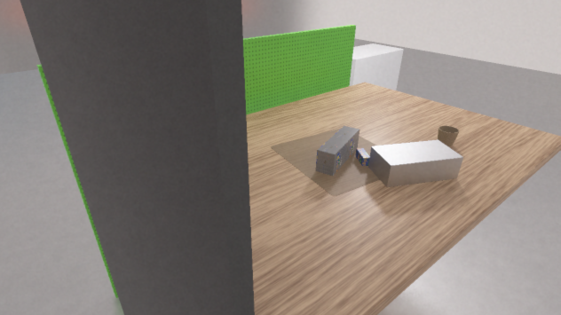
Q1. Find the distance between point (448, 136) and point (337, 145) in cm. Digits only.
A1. 34.8

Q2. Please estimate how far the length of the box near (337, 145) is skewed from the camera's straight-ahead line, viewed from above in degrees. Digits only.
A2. 30

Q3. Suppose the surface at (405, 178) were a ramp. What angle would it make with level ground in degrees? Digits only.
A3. 90

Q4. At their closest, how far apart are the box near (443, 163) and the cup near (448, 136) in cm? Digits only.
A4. 9.5

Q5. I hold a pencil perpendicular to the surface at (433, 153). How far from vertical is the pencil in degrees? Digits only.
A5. 0

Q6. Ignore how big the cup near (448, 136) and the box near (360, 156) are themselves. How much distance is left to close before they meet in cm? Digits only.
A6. 24.2

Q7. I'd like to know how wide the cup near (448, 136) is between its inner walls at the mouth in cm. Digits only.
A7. 4.9

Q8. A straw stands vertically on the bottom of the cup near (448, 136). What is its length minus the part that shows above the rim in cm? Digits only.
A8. 4.0

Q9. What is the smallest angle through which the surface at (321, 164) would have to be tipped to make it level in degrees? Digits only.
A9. 90

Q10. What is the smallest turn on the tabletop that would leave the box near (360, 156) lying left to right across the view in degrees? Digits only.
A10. 82

